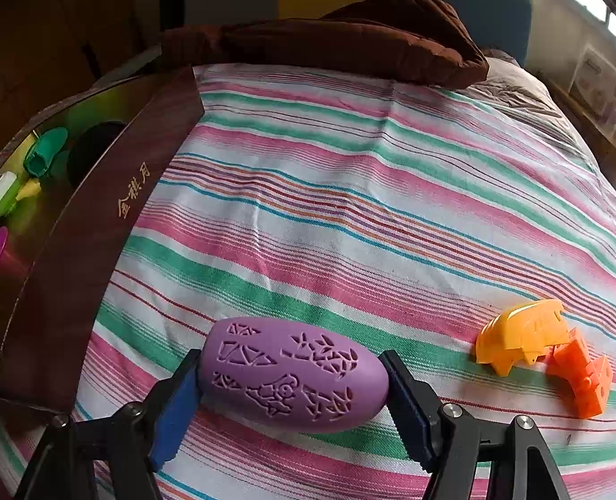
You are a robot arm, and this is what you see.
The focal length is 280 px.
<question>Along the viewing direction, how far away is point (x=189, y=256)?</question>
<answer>14cm</answer>
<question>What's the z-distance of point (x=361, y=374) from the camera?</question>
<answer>9cm</answer>
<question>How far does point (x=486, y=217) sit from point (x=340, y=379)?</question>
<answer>16cm</answer>
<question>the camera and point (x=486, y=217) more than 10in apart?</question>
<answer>nope</answer>
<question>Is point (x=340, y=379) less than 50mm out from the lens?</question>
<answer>nope</answer>
